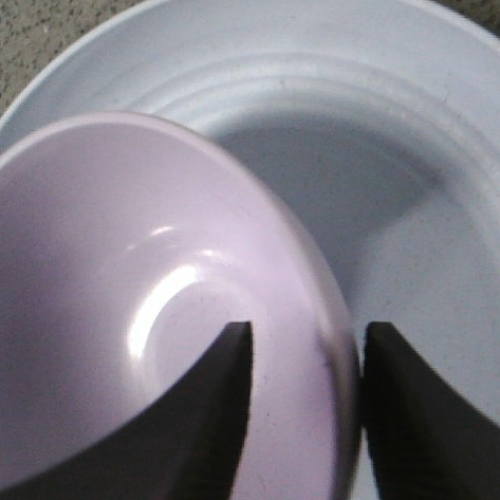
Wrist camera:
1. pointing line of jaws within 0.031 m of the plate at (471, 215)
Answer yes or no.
No
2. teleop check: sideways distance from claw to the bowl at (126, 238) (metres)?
0.059 to the left
